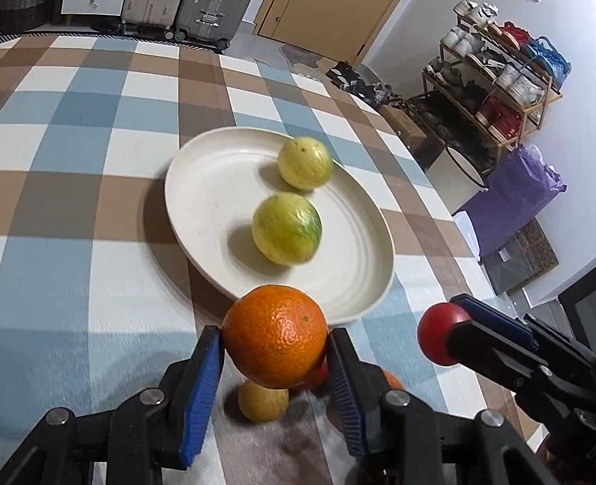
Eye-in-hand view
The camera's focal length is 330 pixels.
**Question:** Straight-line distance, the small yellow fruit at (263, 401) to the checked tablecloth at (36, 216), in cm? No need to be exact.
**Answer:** 19 centimetres

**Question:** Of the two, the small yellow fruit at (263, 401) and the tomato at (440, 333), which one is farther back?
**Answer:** the small yellow fruit

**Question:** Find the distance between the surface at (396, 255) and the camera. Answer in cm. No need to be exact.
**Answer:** 33 centimetres

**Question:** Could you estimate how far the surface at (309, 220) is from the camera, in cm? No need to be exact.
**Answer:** 21 centimetres

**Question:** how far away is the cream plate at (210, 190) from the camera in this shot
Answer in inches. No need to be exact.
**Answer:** 10 inches

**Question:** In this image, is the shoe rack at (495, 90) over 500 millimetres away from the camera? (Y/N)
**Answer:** Y

